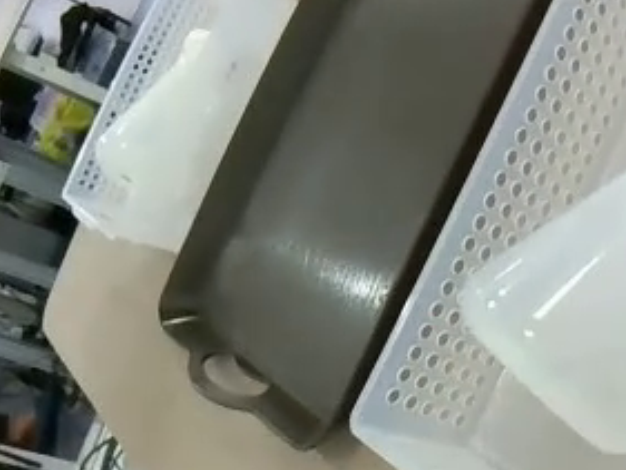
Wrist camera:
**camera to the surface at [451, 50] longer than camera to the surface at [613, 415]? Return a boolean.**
True

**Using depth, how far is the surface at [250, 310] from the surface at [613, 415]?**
I'd say 427 mm.

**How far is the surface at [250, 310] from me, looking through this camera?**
Somewhere near 718 mm.

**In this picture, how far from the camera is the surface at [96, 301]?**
Estimated at 1088 mm.

